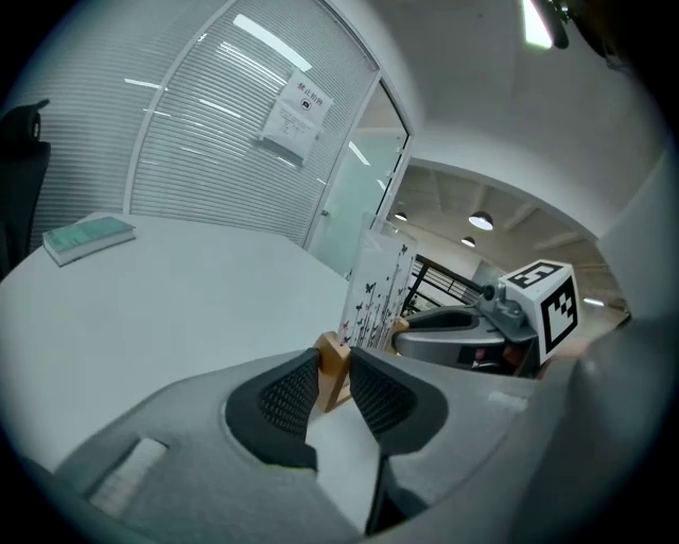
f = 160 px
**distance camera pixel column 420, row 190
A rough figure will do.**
Approximately 4.45 m.

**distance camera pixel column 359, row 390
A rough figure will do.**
Approximately 0.09 m.

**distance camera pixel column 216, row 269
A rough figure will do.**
Approximately 0.36 m.

